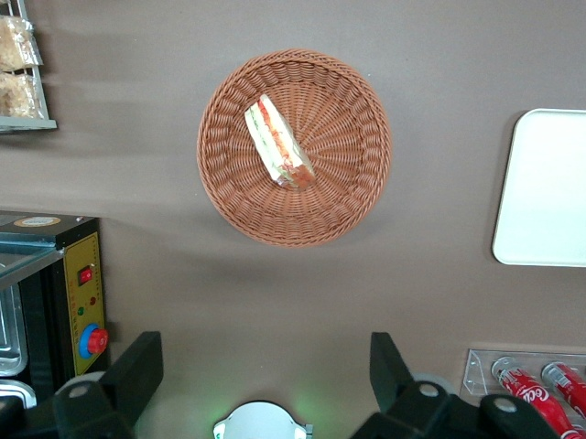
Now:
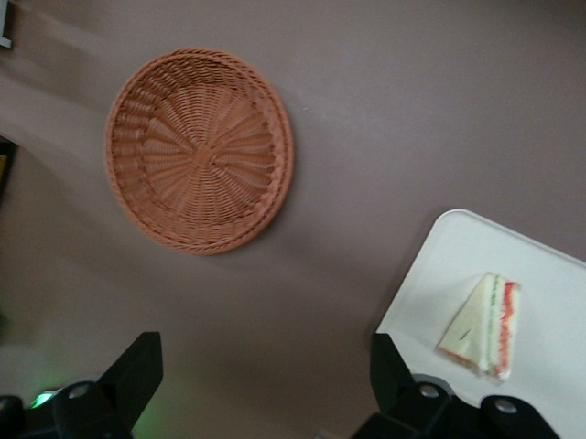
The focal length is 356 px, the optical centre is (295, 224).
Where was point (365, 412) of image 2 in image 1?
[504, 311]
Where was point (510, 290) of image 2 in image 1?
out of view
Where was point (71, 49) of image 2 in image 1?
[119, 105]
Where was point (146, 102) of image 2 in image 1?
[222, 125]
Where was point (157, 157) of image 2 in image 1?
[248, 172]
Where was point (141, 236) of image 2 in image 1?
[254, 250]
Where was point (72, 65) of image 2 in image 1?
[126, 119]
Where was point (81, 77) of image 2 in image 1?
[138, 127]
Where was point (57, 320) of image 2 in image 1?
[200, 360]
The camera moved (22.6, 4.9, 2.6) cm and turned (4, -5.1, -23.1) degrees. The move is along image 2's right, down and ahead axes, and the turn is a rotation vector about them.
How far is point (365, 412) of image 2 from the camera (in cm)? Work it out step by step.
In image 1: (504, 311)
Lens distortion: small
Without the rotation = (504, 311) rotated by (-4, 5.1, 23.1) degrees = (493, 432)
Shift in x = 493 - 365 = 128 px
Pixels from centre = 493 - 295 = 198 px
Depth = (focal length * move right - pixels from centre * move ahead) / shift = (356 * 22.6 - 198 * 2.6) / 128 = (8045.6 - 514.8) / 128 = 7530.8 / 128 = 58.8 cm
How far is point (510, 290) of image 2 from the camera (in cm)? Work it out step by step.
In image 1: out of view, so can't triangulate
Estimated depth ~ 50.0 cm
